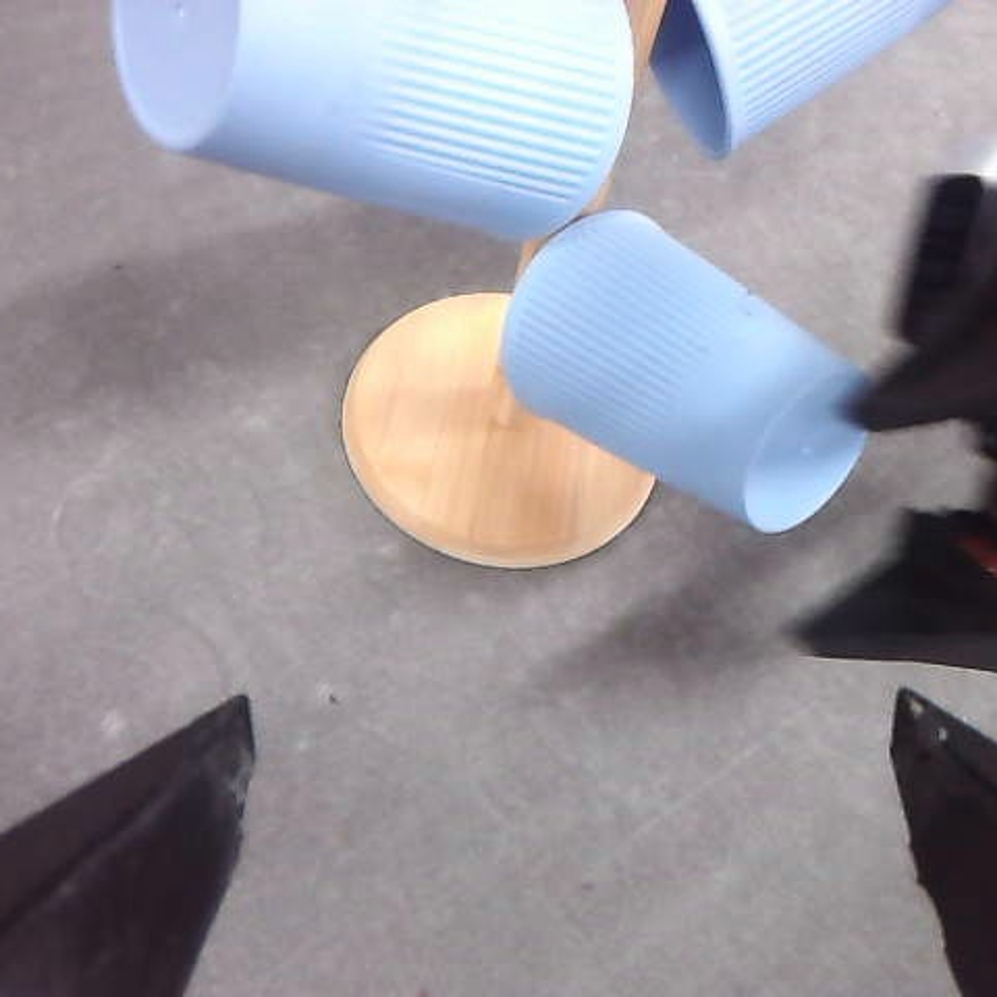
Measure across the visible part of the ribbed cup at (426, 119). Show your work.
True span ~ 12.3 cm
Endpoints: (138, 119), (626, 119)
Span in the image = 626 - 138 = 488 px
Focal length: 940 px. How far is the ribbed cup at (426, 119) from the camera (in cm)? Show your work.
Distance from the camera = focal length * true span / span in the image = 940 * 12.3 / 488 = 23.7 cm
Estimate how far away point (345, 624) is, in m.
0.394
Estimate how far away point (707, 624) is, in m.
0.428
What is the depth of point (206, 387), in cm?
43.8
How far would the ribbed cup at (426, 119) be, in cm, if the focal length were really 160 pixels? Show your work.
Distance from the camera = focal length * true span / span in the image = 160 * 12.3 / 488 = 4.0 cm
